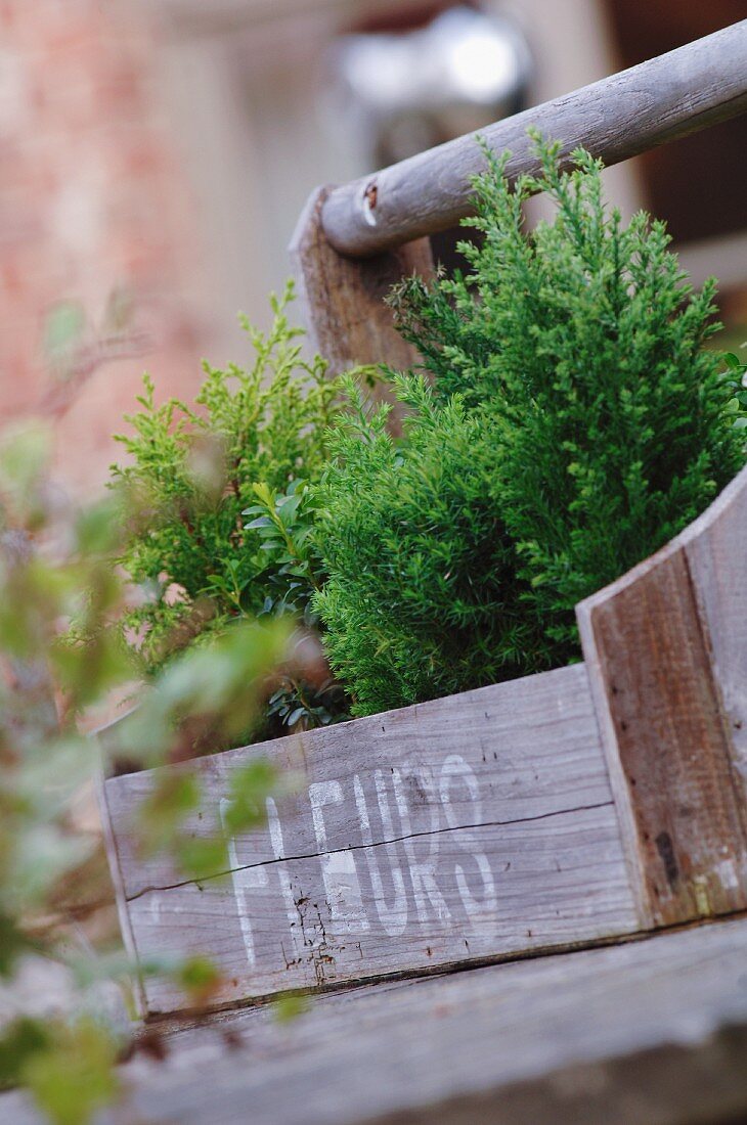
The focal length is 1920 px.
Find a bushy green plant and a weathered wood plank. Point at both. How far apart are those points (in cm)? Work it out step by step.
Bushy green plant: pixel (224, 488), depth ≈ 132.8 cm
Weathered wood plank: pixel (402, 845), depth ≈ 110.2 cm
Offset across the image ≈ 24.4 cm
Depth offset = 132.8 − 110.2 = 22.6 cm
Straight-line distance = √(offset across the image² + depth offset²) = √(24.4² + 22.6²) = 33.3 cm
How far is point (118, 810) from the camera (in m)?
1.291
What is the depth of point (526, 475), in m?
1.046
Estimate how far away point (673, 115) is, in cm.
118.6
